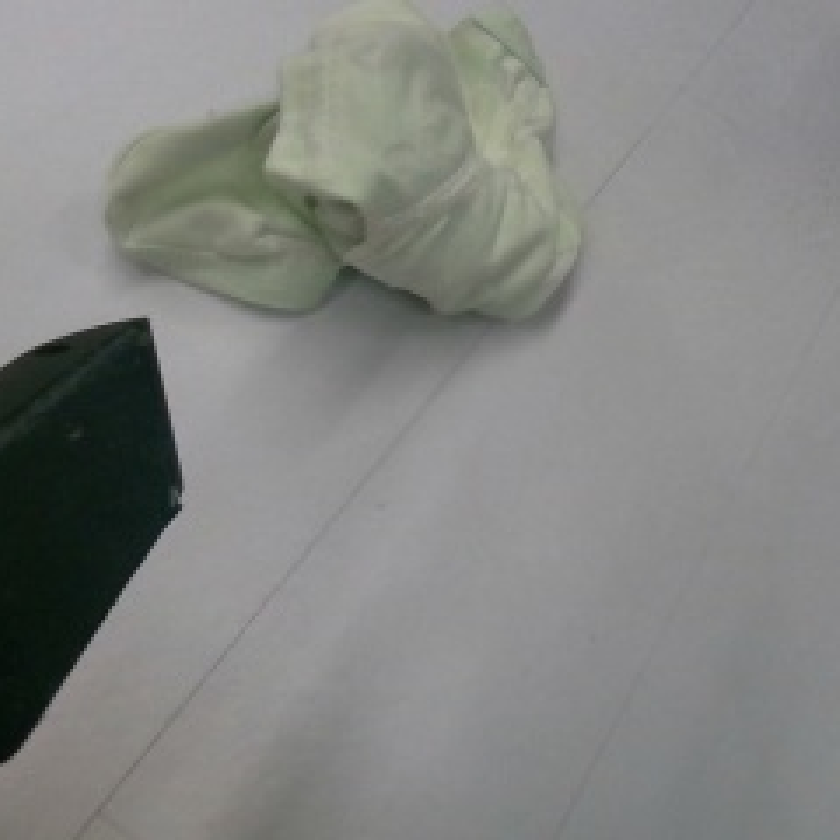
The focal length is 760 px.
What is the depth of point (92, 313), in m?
0.214
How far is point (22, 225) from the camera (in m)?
0.220
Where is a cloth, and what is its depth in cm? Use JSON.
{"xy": [379, 176], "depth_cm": 18.0}
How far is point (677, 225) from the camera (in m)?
0.271
